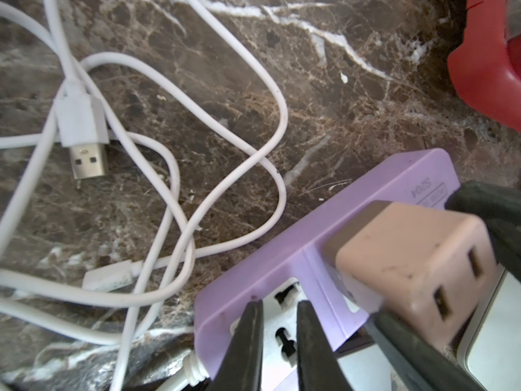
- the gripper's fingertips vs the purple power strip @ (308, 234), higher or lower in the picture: Lower.
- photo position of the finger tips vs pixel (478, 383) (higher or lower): Higher.
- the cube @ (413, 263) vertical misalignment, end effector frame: Up: 3.7 cm.
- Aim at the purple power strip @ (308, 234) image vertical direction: Up.
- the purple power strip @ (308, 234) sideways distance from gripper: Right: 1.5 cm.
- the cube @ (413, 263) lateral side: Right.
